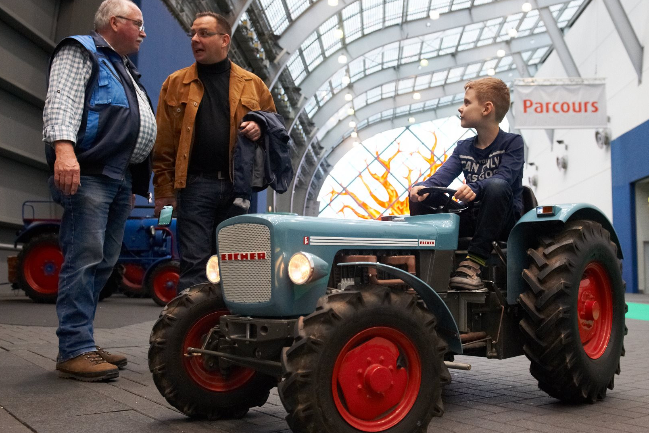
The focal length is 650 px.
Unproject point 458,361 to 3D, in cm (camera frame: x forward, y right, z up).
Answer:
(444, 93, -100)

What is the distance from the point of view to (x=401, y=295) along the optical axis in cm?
216

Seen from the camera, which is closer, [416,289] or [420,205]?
[416,289]

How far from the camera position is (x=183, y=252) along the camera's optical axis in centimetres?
311

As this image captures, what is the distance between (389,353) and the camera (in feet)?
7.01

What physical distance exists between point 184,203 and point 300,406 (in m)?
1.54

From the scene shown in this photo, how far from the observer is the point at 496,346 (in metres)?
2.92

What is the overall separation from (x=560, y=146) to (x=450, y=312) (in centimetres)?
2114

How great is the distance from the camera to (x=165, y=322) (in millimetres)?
2552

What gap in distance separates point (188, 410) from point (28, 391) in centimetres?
85

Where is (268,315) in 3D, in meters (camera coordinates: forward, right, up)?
(2.28, -0.20, -0.35)

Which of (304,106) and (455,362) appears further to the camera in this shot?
(304,106)

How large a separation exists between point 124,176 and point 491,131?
1927 mm

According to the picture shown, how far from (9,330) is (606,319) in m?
4.38

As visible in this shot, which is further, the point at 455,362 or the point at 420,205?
the point at 420,205

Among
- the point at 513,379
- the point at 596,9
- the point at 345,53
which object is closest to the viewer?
the point at 513,379

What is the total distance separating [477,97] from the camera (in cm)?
330

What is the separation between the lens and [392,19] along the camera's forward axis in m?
22.2

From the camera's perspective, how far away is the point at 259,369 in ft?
7.34

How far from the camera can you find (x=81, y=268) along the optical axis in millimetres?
3173

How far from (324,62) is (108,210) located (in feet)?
68.3

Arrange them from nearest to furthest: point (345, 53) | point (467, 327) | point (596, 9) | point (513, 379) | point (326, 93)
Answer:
point (467, 327) < point (513, 379) < point (596, 9) < point (345, 53) < point (326, 93)

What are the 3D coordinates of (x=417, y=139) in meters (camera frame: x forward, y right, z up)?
(36.43, 5.24, 4.38)
